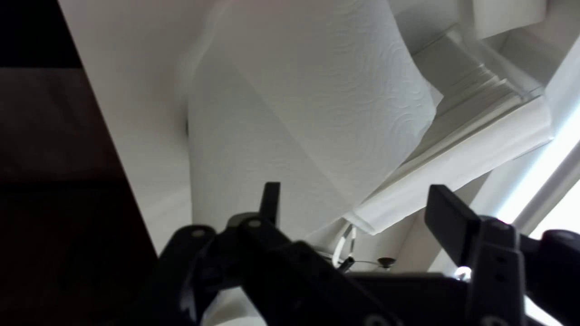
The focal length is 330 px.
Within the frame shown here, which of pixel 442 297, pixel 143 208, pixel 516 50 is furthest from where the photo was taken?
pixel 143 208

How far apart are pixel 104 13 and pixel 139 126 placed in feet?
0.54

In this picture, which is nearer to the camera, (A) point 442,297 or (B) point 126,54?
(A) point 442,297

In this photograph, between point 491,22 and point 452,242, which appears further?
point 491,22

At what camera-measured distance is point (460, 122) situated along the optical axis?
37.8 cm

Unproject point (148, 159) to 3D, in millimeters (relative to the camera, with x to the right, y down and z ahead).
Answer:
(-238, -8, 552)

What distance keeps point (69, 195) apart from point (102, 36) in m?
1.53

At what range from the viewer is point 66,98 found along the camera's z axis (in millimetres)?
1394

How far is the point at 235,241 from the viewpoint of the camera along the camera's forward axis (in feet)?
0.38

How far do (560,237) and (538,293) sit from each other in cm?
2.1

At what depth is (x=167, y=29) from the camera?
411 mm

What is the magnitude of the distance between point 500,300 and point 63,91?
5.462 feet

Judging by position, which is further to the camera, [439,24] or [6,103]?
[6,103]

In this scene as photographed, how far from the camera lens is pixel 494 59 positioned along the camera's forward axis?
399mm

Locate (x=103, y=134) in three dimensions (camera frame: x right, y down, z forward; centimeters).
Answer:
(-88.7, -13.9, 156.1)

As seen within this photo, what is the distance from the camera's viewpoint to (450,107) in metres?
0.40

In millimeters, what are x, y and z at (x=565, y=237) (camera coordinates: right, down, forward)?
(91, 25, 111)

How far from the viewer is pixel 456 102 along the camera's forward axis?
39.4 cm

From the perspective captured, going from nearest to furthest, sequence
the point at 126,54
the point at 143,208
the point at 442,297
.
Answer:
the point at 442,297 < the point at 126,54 < the point at 143,208

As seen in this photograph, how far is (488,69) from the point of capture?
39.2 centimetres

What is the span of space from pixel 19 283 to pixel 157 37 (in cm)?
136.2

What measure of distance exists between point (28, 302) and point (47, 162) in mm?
689

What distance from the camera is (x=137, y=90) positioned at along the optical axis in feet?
1.51
